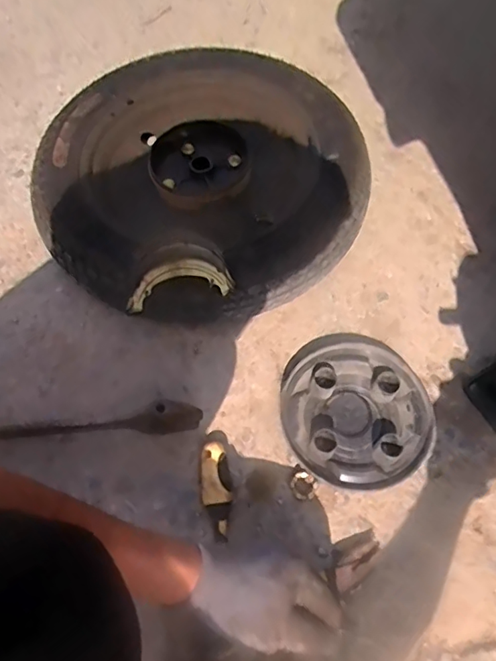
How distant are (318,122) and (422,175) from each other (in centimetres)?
18.0

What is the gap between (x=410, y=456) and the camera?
1.874 feet

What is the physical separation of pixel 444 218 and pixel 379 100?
0.847 ft

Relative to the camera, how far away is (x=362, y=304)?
0.678 metres

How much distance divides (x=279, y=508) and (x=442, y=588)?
177 mm

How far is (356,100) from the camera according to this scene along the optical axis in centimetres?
85.7

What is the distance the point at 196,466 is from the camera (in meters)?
0.588

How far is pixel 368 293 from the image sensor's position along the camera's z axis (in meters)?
0.687

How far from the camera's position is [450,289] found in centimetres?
68.4

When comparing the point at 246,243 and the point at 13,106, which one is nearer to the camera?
the point at 246,243

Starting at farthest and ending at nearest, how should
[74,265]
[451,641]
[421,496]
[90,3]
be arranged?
[90,3]
[74,265]
[421,496]
[451,641]

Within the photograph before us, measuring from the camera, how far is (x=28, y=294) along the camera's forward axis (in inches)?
27.53

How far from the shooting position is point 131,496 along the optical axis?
1.909 ft

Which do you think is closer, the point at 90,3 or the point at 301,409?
the point at 301,409

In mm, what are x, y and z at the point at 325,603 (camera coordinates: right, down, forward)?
(64, 224, 435)

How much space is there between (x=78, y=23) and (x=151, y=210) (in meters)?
0.426

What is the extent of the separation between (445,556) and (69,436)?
1.395 ft

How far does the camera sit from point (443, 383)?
631 mm

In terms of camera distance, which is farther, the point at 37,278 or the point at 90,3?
the point at 90,3

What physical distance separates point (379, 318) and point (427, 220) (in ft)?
0.572

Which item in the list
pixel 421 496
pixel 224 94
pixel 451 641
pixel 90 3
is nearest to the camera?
pixel 451 641

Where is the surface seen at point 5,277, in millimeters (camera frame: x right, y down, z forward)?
(-327, -71, 715)

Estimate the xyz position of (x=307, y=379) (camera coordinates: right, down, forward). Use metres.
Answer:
(0.068, 0.056, 0.609)
